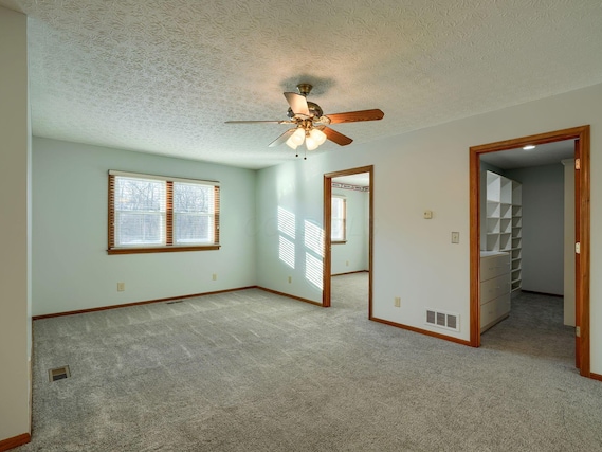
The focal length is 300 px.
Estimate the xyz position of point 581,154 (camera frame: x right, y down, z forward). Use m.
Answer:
(2.42, -0.62, 2.52)

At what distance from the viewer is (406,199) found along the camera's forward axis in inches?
148

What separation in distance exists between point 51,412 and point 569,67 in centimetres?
444

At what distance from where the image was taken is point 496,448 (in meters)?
1.69

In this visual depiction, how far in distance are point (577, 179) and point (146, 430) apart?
4.05m

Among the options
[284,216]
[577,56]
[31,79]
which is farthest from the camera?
[284,216]

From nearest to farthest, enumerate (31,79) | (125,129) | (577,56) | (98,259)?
(577,56)
(31,79)
(125,129)
(98,259)

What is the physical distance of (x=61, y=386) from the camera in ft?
8.07

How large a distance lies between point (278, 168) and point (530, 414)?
16.1 feet

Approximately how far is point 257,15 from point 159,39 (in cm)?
71

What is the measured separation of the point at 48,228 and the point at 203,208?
7.32 ft

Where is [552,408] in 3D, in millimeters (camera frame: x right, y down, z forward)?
(1776, 1281, 2066)

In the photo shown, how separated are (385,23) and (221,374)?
2.88m

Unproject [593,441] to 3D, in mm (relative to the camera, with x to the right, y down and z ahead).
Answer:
(1736, 1281, 1734)

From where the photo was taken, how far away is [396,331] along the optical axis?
3663 mm

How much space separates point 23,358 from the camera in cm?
184

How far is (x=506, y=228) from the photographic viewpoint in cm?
573

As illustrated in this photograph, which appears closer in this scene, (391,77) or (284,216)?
(391,77)

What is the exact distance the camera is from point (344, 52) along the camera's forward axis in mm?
2026

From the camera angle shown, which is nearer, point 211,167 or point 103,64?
point 103,64

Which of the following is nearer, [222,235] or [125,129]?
[125,129]

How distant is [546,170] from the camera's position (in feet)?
18.9

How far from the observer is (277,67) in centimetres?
225
